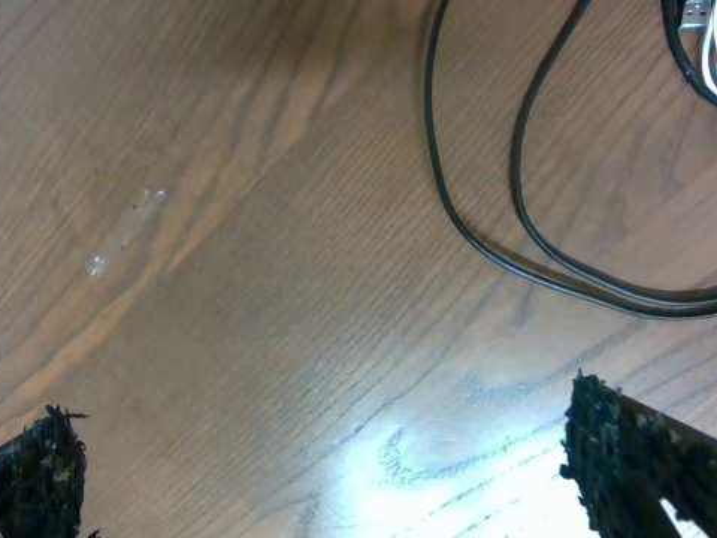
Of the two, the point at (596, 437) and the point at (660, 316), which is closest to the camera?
the point at (596, 437)
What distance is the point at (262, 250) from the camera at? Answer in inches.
12.6 in
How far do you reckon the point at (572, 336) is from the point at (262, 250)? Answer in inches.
7.8 in
